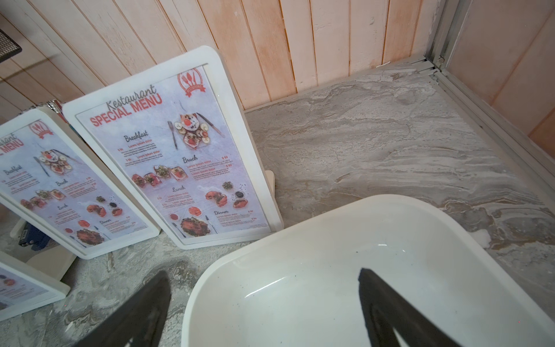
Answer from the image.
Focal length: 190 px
In the gripper frame, how far must I translate up or down so I'm aligned with the menu holder at <162, 124>? Up: 1.6 inches.
left or right of the jaws: the menu holder at <162, 124> Left.
What's the approach-axis offset to the menu holder at <162, 124> from the fingertips? Around 4.9 inches.
